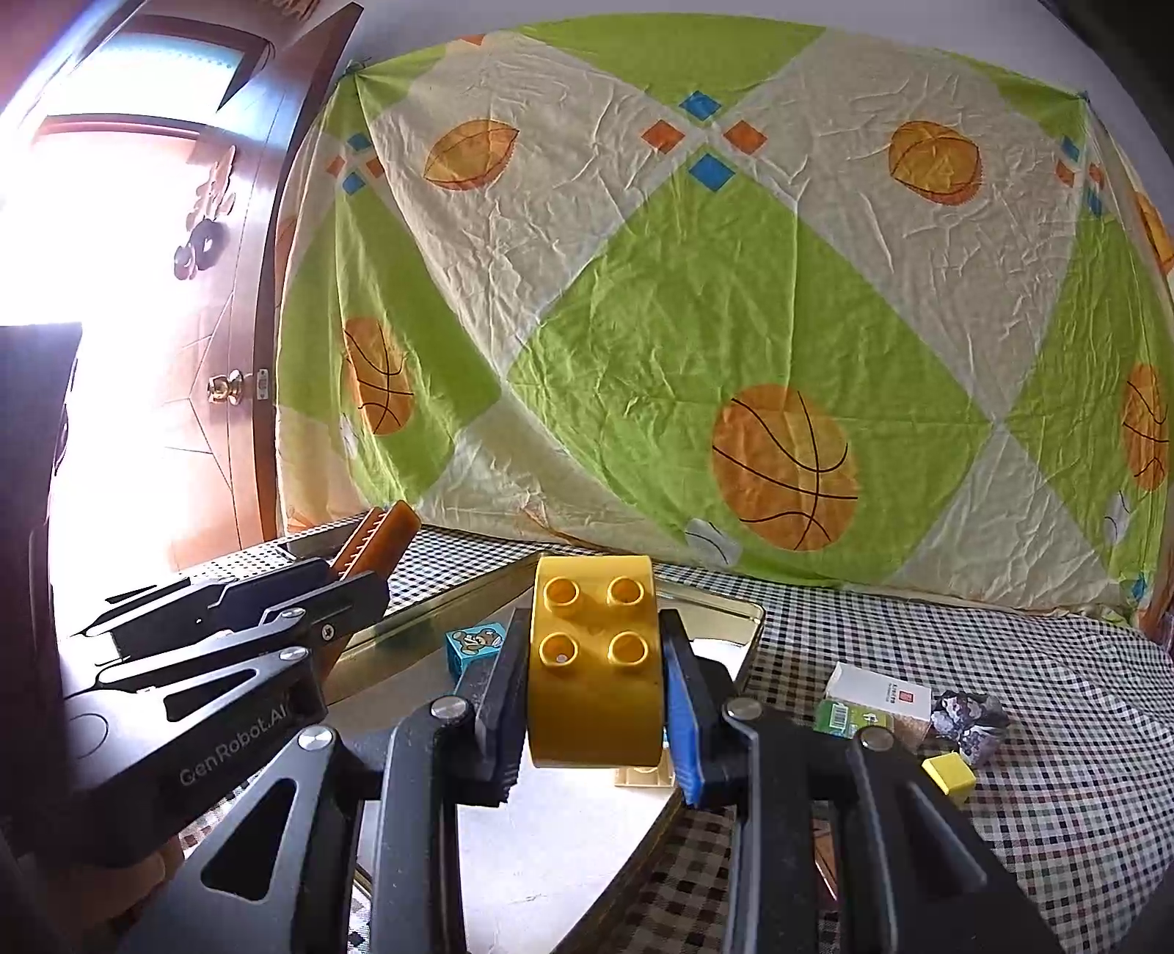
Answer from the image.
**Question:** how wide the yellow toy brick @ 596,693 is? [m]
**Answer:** ~0.030 meters

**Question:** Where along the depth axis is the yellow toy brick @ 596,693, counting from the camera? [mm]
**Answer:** ~95 millimeters

